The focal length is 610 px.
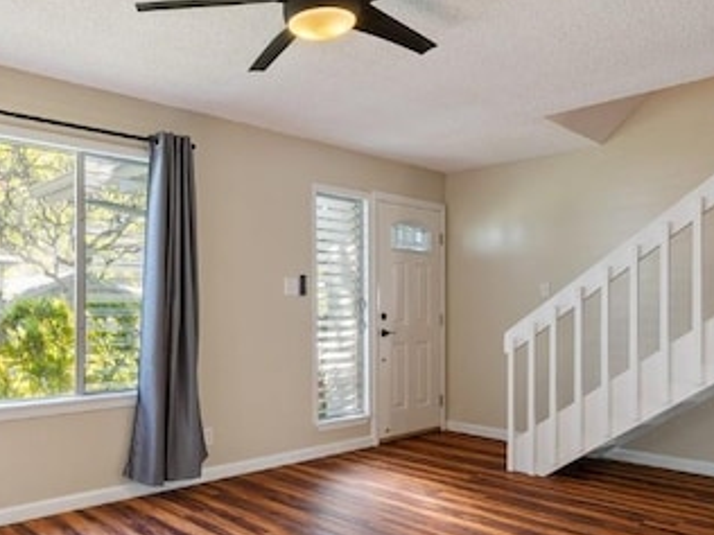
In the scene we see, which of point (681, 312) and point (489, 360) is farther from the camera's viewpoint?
point (489, 360)

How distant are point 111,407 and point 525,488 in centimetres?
272

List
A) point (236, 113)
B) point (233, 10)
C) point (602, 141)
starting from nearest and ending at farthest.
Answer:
point (233, 10) → point (236, 113) → point (602, 141)

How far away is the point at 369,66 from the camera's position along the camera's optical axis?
3.44 meters

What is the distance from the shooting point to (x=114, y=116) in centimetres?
366

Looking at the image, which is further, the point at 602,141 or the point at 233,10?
the point at 602,141

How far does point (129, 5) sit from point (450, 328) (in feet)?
14.2

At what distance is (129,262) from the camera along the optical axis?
3749mm

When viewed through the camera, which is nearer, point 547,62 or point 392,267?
point 547,62

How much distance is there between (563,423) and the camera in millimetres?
4448

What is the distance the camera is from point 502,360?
5.74 meters

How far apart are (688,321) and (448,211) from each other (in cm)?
227

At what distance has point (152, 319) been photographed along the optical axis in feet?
11.8

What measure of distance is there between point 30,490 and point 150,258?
1519mm

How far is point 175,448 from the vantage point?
3643 millimetres

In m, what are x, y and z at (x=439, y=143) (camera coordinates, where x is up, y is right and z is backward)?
(0.97, 0.61, -5.13)

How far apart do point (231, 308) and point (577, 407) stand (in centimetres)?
246

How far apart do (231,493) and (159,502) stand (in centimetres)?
47

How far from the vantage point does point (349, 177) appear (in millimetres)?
5224

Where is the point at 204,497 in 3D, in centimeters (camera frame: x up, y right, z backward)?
(-146, -97, -366)

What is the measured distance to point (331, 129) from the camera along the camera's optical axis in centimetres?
463

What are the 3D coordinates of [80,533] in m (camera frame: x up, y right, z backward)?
(-1.41, -1.46, -2.95)

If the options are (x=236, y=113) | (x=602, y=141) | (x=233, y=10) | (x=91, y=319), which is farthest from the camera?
(x=602, y=141)
